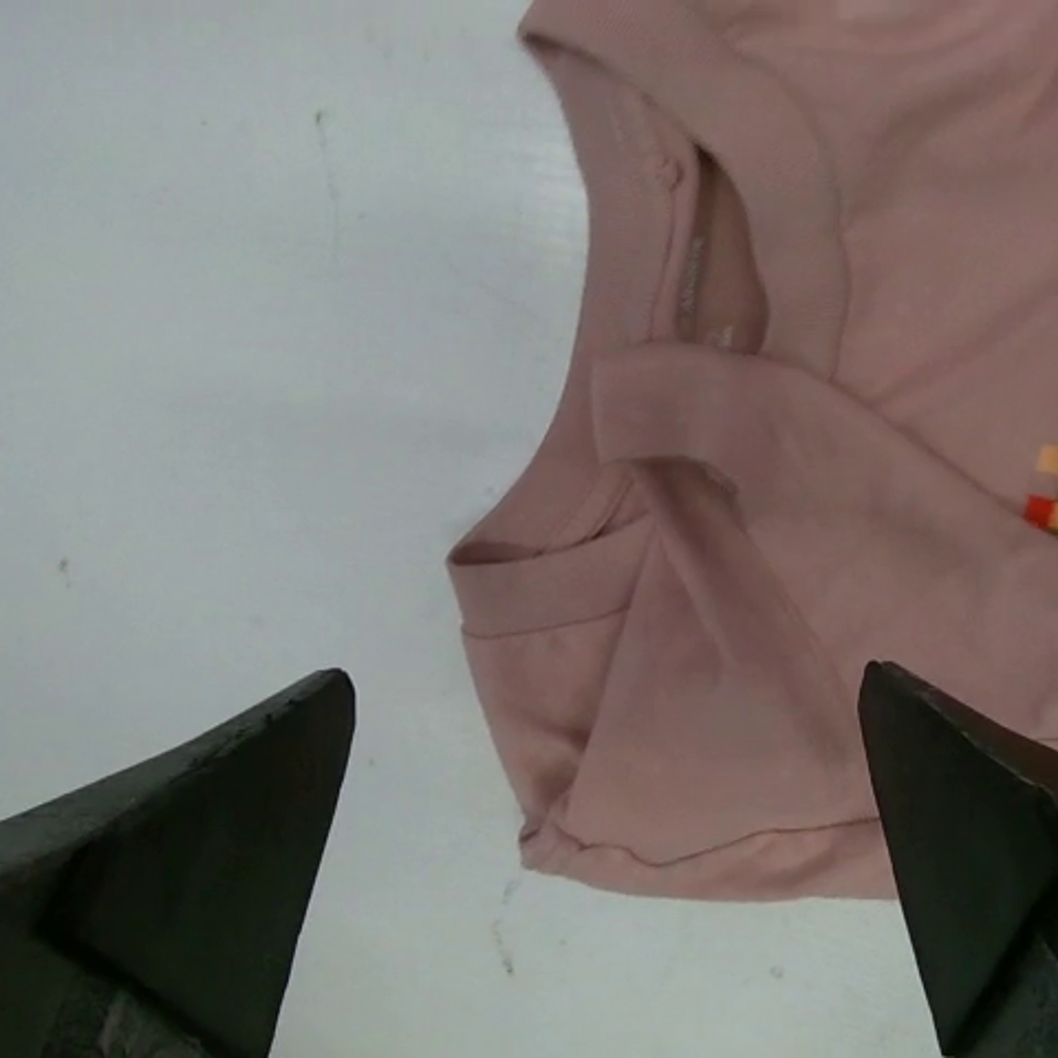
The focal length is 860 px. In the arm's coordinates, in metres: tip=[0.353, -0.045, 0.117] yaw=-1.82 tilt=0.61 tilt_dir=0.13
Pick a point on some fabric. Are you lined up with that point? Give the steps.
Fabric: at (962, 331)
Spot straight below the gripper: (704, 536)
Gap right in the image ~ 0.062 m
Gap up in the image ~ 0.056 m
Image right, in the arm's axes = (cos(yaw), sin(yaw)) = (cos(-1.82), sin(-1.82)) = (-0.247, -0.969)
Image up, in the arm's axes = (-sin(yaw), cos(yaw)) = (0.969, -0.247)
Move = gap right * image right + gap up * image up = 0.062 * (-0.247, -0.969) + 0.056 * (0.969, -0.247) = (0.039, -0.074) m
Goal = tip + move = (0.353, -0.045) + (0.039, -0.074) = (0.392, -0.119) m
Length of the move = sqrt(0.039**2 + (-0.074)**2) = 0.084 m
Lined up (within 0.02 m)? 0.084 >= 0.02, so no
